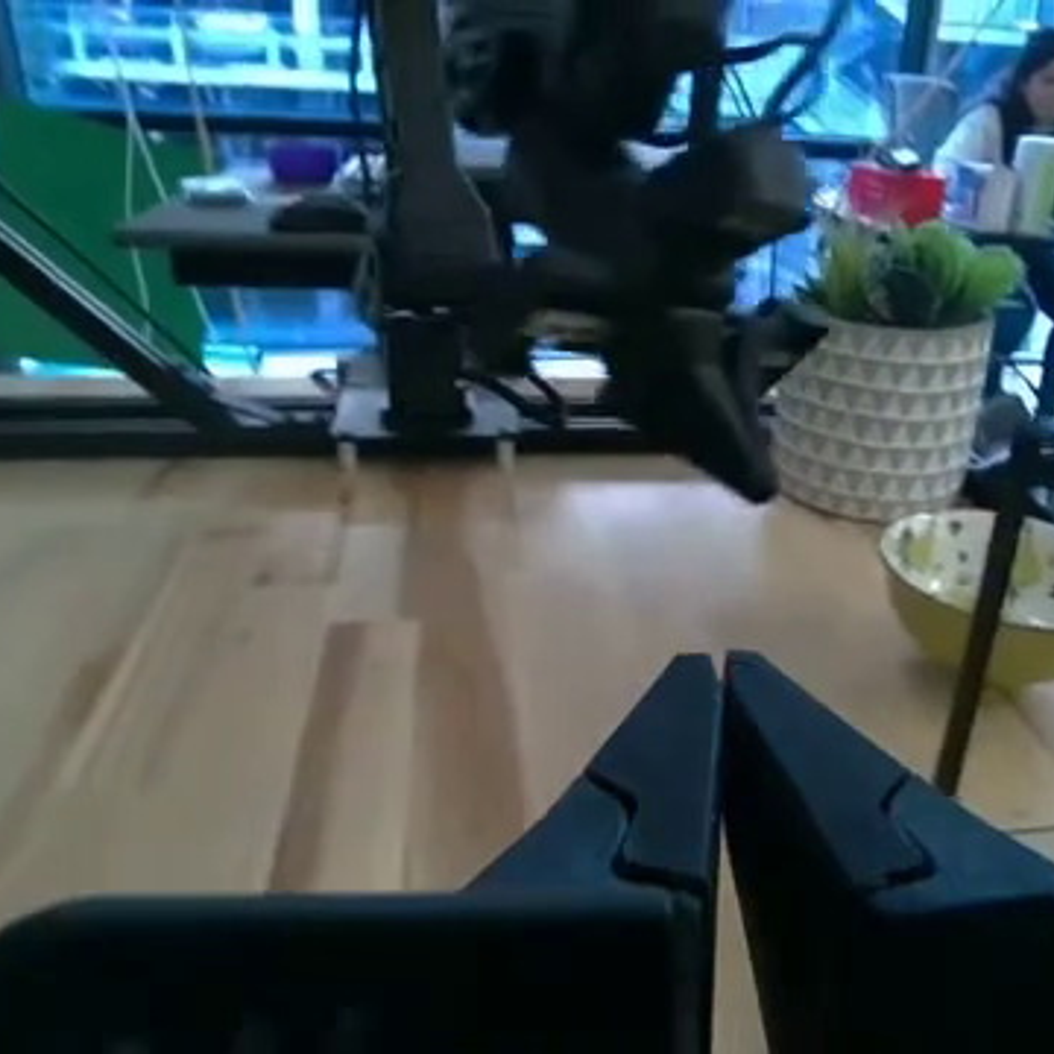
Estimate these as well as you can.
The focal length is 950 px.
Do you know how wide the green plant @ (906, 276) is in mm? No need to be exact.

~59 millimeters.

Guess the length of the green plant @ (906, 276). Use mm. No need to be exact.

~121 millimeters.

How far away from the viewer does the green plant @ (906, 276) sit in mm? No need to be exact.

~572 millimeters.

